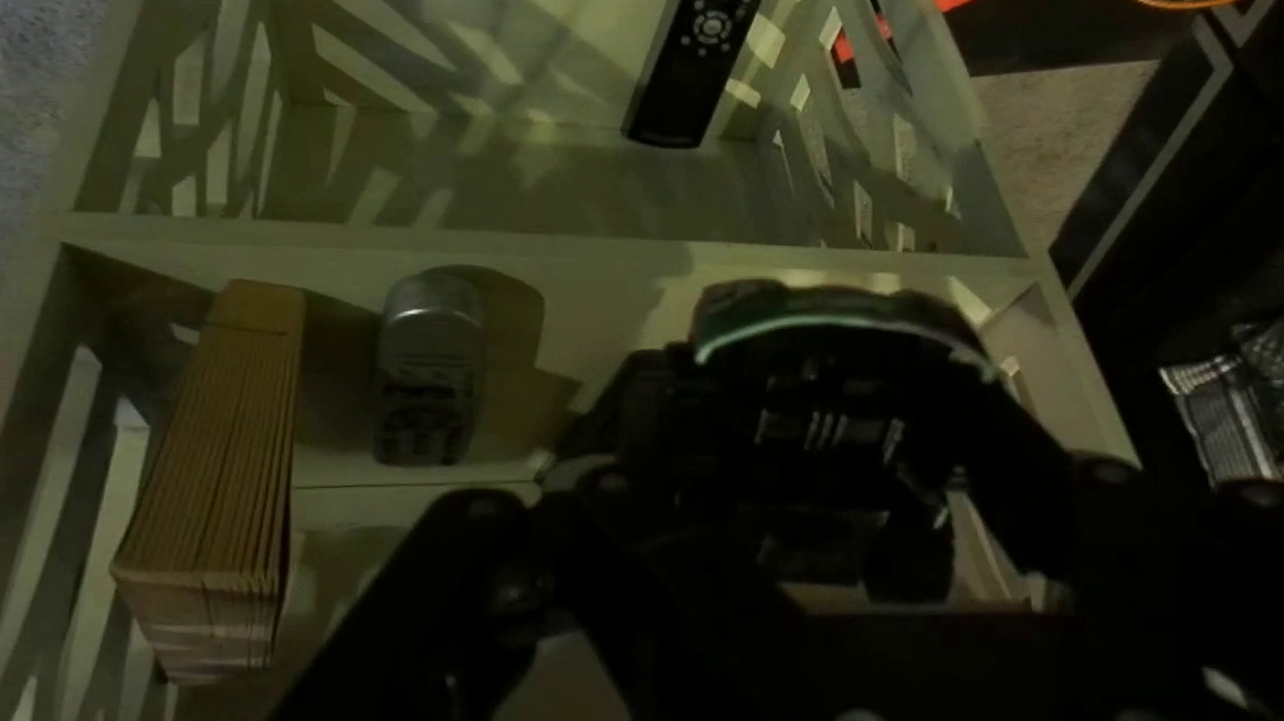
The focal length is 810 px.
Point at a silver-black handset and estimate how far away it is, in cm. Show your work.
Position in the image: (430, 368)
Edges: (376, 367), (485, 367)
Size in pixels = 485 − 376 = 109 px
Real size ≈ 4.2 cm
Distance = focal length × real size / size in pixels = 810 × 4.2 / 109 = 31.2 cm
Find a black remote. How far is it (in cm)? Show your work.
Position in the image: (715, 31)
Edges: (672, 16), (742, 46)
Size in pixels = √((742 − 672)² + (46 − 16)²) = 76 px
Real size ≈ 5.8 cm
Distance = focal length × real size / size in pixels = 810 × 5.8 / 76 = 61.8 cm
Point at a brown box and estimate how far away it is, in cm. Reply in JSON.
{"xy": [212, 478], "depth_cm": 25.9}
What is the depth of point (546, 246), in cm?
31.4
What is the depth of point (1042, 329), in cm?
35.2
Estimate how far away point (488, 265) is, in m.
0.309
